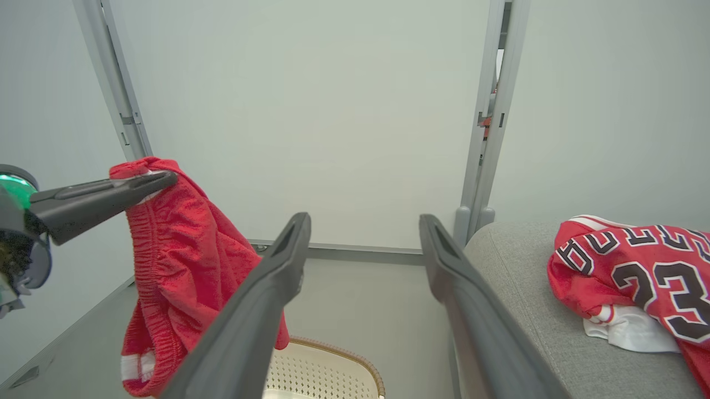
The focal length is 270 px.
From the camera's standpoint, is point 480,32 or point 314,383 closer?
point 314,383

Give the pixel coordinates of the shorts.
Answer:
[183, 266]

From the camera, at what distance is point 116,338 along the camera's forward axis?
0.677 metres

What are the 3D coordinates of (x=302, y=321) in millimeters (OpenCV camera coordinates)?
(-136, 320, 713)

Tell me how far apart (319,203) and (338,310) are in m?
0.314

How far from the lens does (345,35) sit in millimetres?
641

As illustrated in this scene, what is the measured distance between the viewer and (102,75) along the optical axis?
646 millimetres

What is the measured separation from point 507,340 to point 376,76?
0.698m

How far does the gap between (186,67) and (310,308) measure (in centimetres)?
73.9

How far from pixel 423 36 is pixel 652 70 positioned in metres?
0.521

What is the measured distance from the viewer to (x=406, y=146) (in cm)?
73.0

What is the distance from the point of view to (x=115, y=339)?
26.40 inches

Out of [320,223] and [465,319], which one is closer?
[465,319]

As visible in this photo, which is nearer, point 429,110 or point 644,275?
point 644,275

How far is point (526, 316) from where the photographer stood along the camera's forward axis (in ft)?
1.047

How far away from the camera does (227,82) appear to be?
28.44 inches

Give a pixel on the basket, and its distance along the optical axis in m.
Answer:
(333, 366), 0.480 m

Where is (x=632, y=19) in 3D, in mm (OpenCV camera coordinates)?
(598, -387, 540)

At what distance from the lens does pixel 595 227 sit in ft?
1.083
